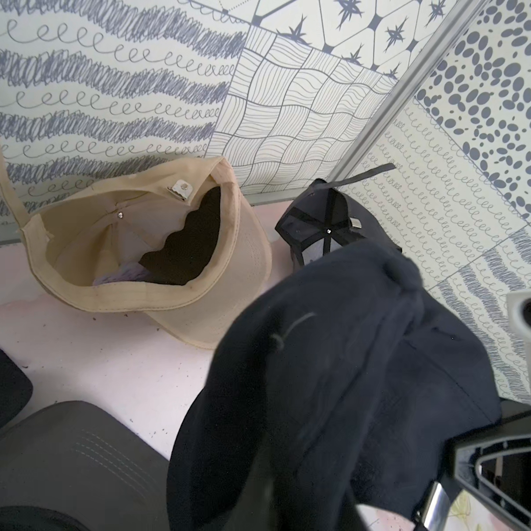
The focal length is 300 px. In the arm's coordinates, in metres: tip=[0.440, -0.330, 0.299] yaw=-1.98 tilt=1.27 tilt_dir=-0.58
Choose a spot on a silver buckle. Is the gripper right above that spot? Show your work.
Silver buckle: at (435, 506)
Where the gripper would land: (152, 510)
Gap right in the picture ≈ 0.098 m
Gap up in the picture ≈ -0.012 m
Picture right, in the arm's axes = (cos(yaw), sin(yaw)) = (cos(-1.98), sin(-1.98)) = (-0.398, -0.917)
Picture up, in the arm's axes = (-sin(yaw), cos(yaw)) = (0.917, -0.398)
Move = gap right × picture right + gap up × picture up = 0.098 × (-0.398, -0.917) + (-0.012) × (0.917, -0.398) = (-0.050, -0.085) m
Target = tip + move = (0.440, -0.330) + (-0.050, -0.085) = (0.390, -0.415) m
Length of the move = √((-0.050)² + (-0.085)²) = 0.099 m
Lined up (within 0.02 m)? 0.099 ≥ 0.02, so no
